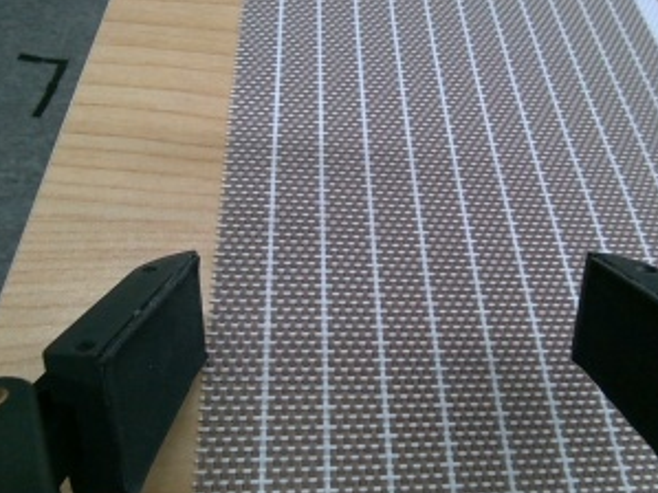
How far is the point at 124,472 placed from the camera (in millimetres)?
65

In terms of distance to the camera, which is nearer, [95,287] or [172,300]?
[172,300]

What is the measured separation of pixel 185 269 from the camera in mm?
85

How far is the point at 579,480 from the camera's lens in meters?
0.098

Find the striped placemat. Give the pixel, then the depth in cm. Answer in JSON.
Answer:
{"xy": [454, 207], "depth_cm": 12.9}

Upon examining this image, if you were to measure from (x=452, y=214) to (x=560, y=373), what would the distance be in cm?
4.8

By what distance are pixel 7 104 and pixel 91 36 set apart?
9.50 inches

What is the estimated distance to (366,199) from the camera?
12.8cm

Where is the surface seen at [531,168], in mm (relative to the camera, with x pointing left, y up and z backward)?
(-60, 23, -138)

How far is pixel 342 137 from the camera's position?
0.137 m

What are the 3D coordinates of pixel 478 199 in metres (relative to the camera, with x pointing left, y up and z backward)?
(-0.042, 0.013, -0.131)

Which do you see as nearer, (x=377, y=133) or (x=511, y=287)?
(x=511, y=287)

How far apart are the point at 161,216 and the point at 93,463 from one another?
0.219ft

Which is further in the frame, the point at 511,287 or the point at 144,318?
the point at 511,287

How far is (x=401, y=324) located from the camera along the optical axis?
11.2 centimetres

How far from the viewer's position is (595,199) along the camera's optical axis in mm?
135

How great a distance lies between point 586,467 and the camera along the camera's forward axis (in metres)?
0.099

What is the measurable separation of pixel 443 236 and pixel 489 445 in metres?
0.051
